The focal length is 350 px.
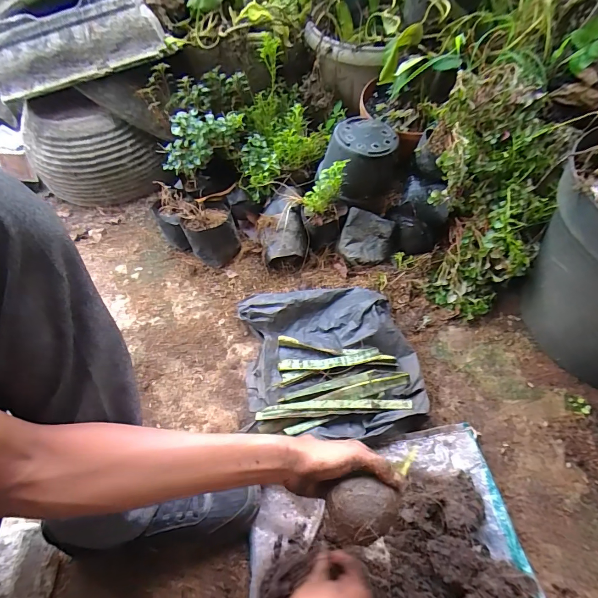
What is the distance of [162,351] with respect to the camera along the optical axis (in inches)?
25.59

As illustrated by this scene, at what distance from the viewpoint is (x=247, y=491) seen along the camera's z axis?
457 mm

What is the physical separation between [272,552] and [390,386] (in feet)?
0.926

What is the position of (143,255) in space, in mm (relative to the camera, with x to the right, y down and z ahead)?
(-357, -100, 814)

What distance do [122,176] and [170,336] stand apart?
48.5 cm

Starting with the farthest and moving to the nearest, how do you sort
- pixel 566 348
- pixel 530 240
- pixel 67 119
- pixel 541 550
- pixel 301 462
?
pixel 67 119 > pixel 530 240 > pixel 566 348 > pixel 541 550 > pixel 301 462

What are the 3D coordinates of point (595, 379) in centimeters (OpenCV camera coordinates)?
(44.3, 12.0, 52.9)

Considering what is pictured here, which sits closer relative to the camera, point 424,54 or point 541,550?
point 541,550

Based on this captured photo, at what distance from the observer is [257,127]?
0.867m

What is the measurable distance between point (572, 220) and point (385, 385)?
13.26 inches

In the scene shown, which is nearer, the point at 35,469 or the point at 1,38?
the point at 35,469

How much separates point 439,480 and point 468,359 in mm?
213

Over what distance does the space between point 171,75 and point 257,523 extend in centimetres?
87.8

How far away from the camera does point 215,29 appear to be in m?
0.792

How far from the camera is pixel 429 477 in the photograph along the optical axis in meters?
0.487

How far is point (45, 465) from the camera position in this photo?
28.4 cm

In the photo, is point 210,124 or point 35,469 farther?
point 210,124

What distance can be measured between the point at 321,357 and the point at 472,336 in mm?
272

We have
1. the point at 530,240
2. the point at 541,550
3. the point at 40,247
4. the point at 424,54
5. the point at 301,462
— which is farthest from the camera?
the point at 424,54

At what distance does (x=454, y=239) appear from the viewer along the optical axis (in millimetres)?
692

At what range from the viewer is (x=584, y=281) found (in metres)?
0.465

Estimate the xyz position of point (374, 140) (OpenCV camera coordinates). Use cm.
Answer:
(14.4, -30.4, 67.6)

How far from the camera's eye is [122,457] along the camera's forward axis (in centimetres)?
31.1
